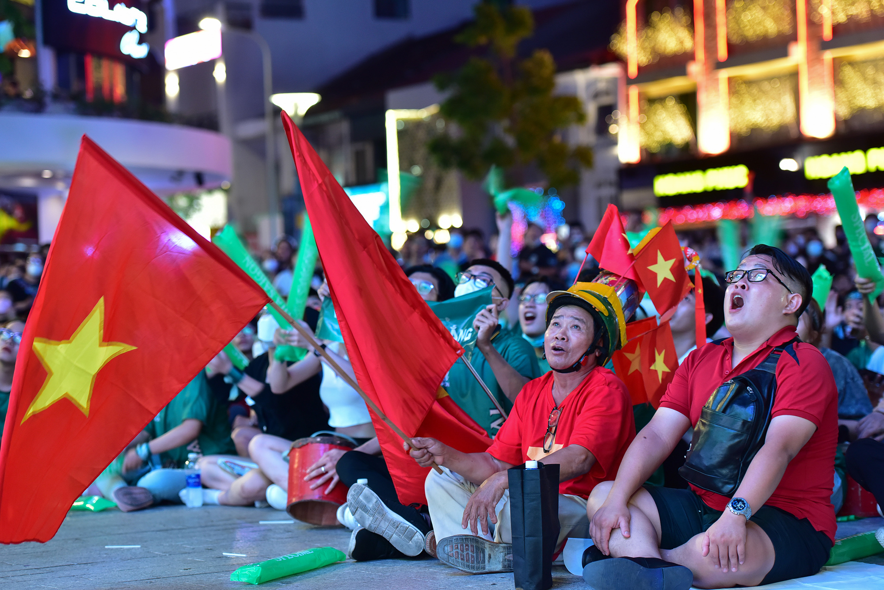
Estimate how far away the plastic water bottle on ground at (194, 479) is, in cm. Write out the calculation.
Edges: (194, 452), (194, 507)
Real size: about 38.4 cm
Size in pixels = 507 - 452 = 55 px
Focal length: about 960 px
Depth = focal length * real size / size in pixels = 960 * 38.4 / 55 = 670.3 cm
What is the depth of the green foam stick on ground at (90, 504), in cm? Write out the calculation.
Edges: (73, 502), (116, 505)
Real size: about 29.9 cm
Size in pixels = sqrt((116 - 73)^2 + (505 - 502)^2) = 43 px
Depth = focal length * real size / size in pixels = 960 * 29.9 / 43 = 667.5 cm
